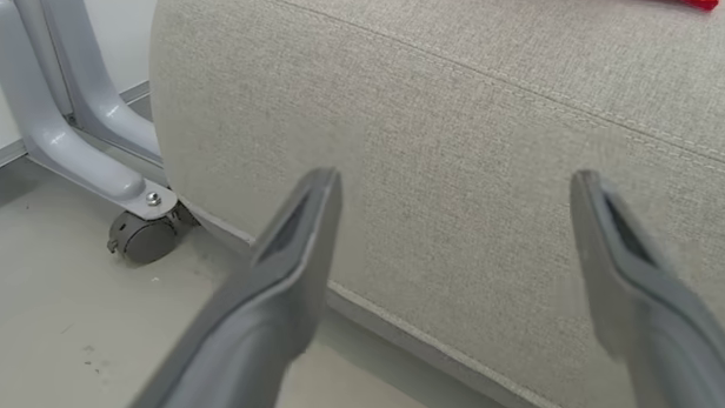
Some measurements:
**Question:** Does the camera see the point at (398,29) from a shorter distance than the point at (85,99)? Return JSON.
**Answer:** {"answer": true}

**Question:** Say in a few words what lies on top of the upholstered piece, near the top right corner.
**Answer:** a bright red item

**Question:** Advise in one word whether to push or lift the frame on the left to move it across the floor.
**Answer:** push

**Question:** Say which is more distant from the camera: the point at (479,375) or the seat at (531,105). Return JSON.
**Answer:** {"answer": "point at (479,375)"}

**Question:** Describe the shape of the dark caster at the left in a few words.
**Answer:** round, like a wheel

